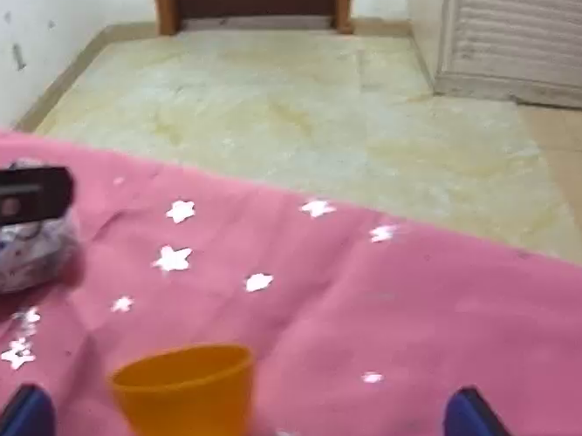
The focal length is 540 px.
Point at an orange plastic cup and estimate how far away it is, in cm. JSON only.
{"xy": [188, 400], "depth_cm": 13.2}
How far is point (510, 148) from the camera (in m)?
1.552
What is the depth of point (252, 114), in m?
1.772
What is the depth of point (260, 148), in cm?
161.7
